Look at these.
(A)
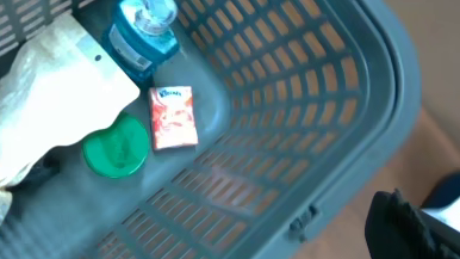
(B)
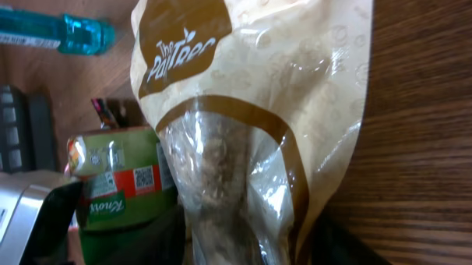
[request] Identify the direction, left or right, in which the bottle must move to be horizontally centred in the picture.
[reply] Right.
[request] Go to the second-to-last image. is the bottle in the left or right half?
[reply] Left.
